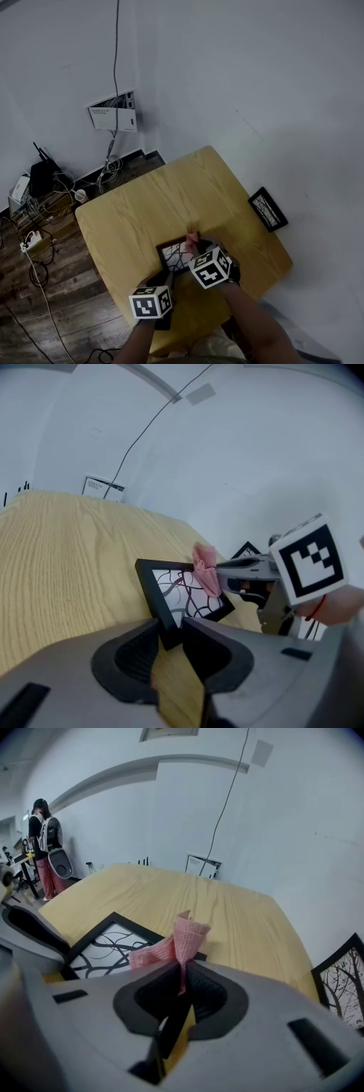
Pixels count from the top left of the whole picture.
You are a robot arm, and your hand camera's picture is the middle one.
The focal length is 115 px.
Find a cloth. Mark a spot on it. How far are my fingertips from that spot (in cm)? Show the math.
Where the fingertips would meet: at (176, 612), depth ~ 11.0 cm
Cloth: at (207, 570), depth ~ 17.9 cm
Ahead = object depth - fingertip depth = 17.9 - 11.0 = 6.9 cm
Right of the fingertips ~ 5.5 cm
Down from the fingertips ~ -3.5 cm
Straight-line distance = sqrt(ahead**2 + right**2 + down**2) = sqrt(6.9**2 + 5.5**2 + (-3.5)**2) = 9.5 cm
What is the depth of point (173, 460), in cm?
57.2
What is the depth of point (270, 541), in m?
0.131
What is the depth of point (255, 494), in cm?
33.4
